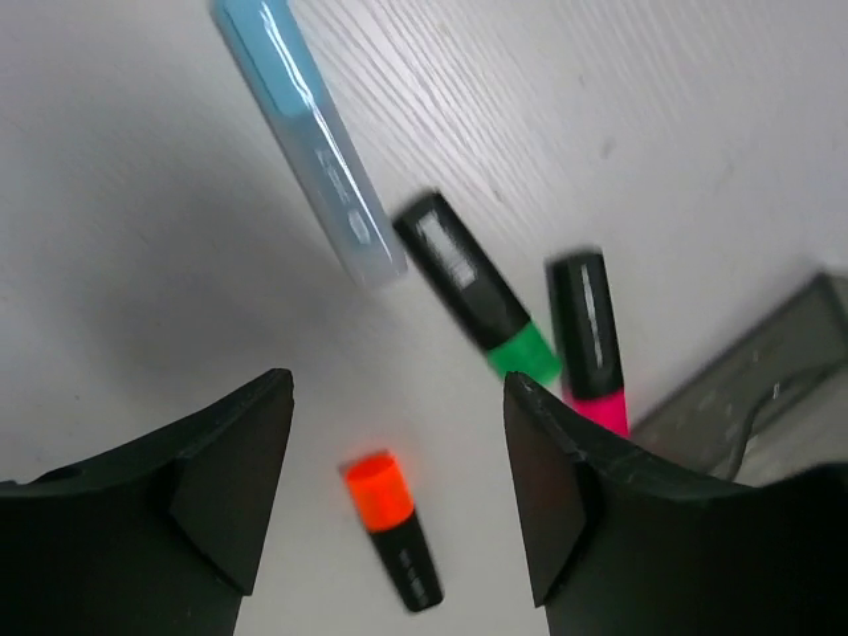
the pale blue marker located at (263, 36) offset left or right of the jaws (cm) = 4.6 to the left
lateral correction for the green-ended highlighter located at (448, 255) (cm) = 1.9 to the right
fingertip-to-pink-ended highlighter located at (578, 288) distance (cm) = 12.1
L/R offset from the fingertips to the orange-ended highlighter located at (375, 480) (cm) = 1.3 to the left
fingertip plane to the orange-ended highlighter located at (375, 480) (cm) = 1.6
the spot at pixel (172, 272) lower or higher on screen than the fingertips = higher
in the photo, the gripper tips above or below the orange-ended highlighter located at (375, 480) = above
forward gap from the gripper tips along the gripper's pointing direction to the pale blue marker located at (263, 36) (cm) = 10.0
